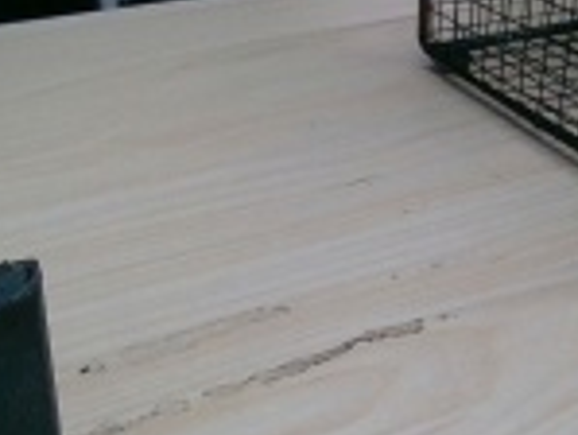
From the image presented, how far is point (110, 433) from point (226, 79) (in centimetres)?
23.5

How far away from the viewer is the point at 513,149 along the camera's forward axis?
1.067 ft

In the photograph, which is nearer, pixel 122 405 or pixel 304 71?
pixel 122 405

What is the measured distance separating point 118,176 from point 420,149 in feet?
0.383

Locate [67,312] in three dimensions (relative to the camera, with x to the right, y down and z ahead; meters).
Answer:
(-0.063, 0.028, 0.254)

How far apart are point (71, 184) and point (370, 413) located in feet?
0.549

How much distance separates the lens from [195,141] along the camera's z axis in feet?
1.155

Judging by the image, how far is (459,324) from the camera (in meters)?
0.232

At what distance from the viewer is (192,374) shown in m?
0.224

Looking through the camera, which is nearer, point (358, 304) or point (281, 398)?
point (281, 398)

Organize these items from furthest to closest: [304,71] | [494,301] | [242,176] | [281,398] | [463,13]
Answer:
1. [463,13]
2. [304,71]
3. [242,176]
4. [494,301]
5. [281,398]

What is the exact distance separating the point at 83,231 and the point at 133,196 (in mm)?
27

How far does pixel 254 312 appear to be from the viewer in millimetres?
246

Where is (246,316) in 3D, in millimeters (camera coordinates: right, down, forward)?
(-12, 29, 245)

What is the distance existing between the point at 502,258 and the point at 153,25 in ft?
0.975

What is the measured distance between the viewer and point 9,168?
1.122ft

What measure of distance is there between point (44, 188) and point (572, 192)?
7.62 inches

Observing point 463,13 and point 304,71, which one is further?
point 463,13

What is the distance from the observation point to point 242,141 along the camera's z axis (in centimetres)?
34.9

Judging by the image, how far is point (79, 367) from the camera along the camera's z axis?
0.231 meters

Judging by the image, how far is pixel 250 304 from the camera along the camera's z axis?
9.79 inches

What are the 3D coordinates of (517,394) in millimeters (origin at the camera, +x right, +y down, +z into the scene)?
(58, 44, 205)

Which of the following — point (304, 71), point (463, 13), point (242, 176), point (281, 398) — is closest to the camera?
point (281, 398)
